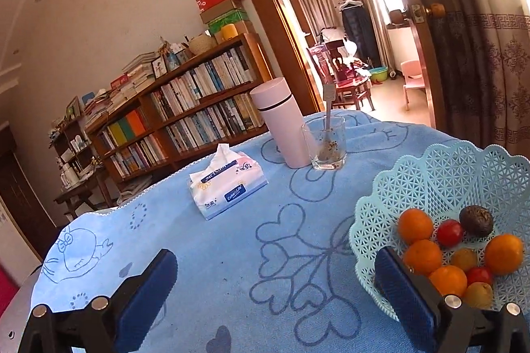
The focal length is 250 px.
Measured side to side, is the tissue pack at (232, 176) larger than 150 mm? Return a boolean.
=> false
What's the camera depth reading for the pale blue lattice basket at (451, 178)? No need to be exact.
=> 237 mm or so.
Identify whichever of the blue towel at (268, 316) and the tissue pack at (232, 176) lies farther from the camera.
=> The more distant is the tissue pack.
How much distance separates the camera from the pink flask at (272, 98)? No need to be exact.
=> That's 380 mm.
